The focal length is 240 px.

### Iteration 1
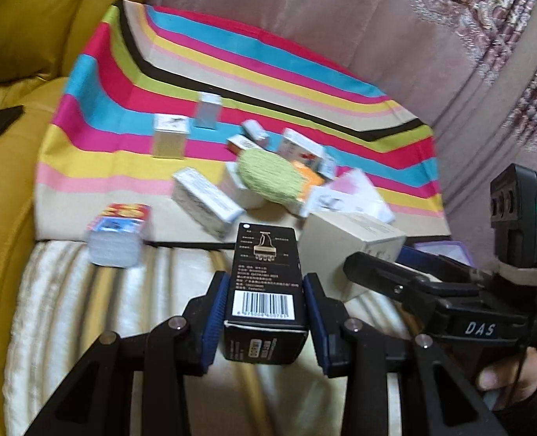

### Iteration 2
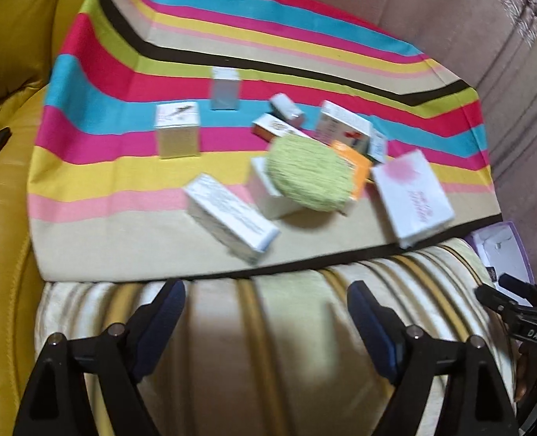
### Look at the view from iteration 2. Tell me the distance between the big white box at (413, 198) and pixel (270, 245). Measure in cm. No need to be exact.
Approximately 15 centimetres.

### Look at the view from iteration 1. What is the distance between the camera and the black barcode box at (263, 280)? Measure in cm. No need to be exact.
Maybe 12 centimetres.

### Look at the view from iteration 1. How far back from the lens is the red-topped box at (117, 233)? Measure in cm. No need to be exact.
13 centimetres, roughly.

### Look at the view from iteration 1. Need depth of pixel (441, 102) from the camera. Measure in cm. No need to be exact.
Pixel (441, 102) sits about 64 centimetres away.

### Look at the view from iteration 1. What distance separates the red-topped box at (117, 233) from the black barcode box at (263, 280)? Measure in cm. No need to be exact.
Close to 10 centimetres.

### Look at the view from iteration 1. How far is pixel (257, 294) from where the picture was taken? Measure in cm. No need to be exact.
I'd say 11 centimetres.

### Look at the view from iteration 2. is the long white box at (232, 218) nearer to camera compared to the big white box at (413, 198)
yes

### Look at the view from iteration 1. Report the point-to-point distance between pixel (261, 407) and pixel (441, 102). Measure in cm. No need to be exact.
Straight line: 98 centimetres.

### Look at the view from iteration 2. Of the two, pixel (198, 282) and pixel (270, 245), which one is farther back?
Pixel (270, 245) is further.

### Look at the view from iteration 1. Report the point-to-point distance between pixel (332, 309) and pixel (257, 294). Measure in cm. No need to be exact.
The distance is about 4 centimetres.

